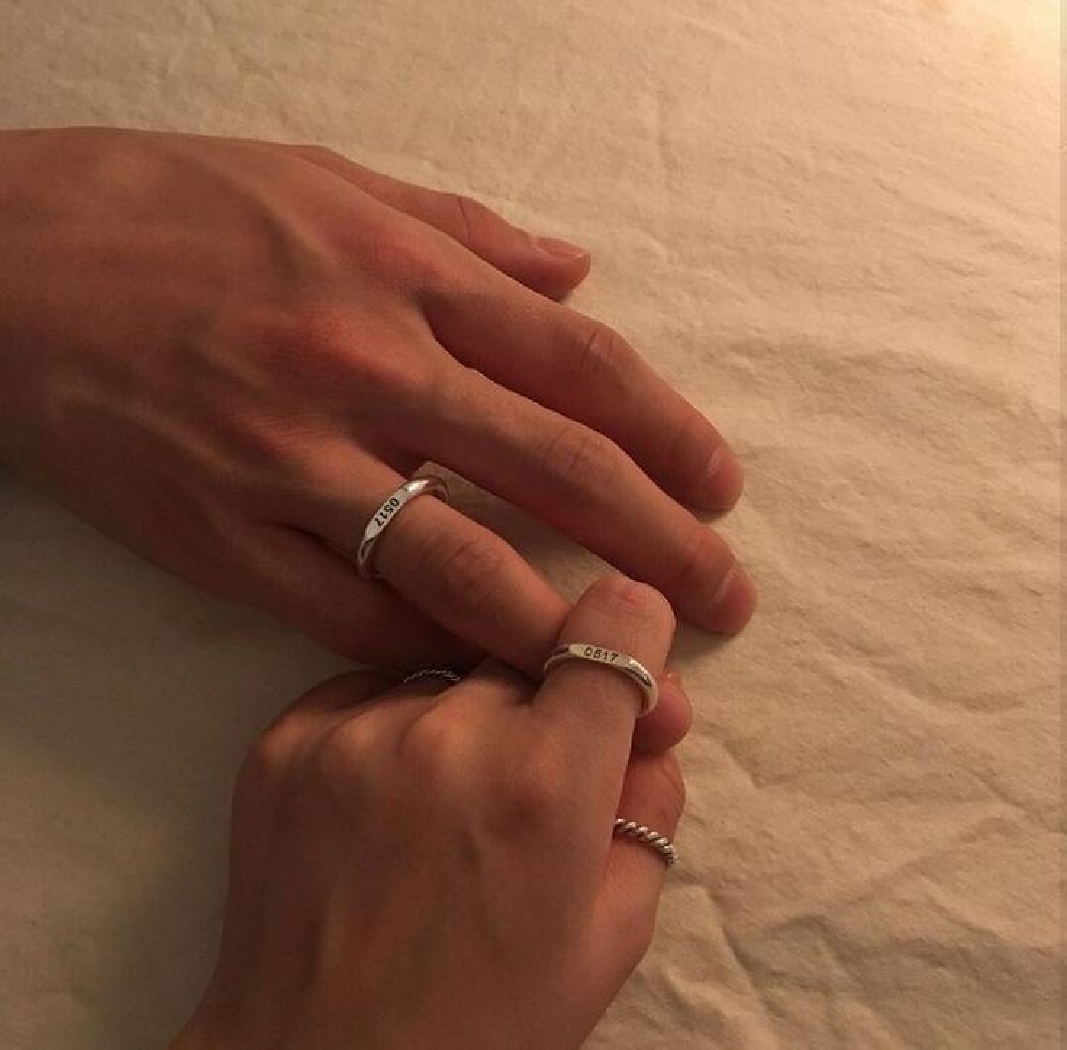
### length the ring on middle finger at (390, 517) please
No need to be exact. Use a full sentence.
Based on the photo, the length of the ring on middle finger at (390, 517) is estimated at 22 mm.

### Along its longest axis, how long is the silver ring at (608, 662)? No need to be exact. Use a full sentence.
The longest measurement of the silver ring at (608, 662) is around 19 mm.

